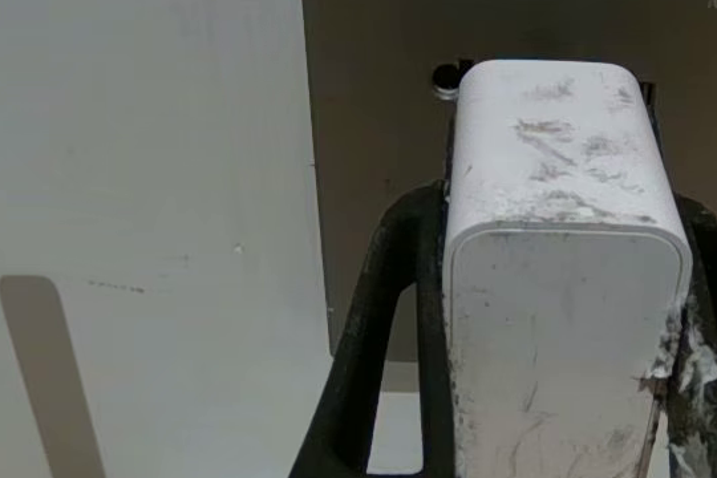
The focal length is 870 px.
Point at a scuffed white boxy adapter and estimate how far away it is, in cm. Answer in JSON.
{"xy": [564, 238], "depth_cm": 10.4}
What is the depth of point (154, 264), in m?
0.198
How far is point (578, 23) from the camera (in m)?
0.159
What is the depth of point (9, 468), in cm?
23.1
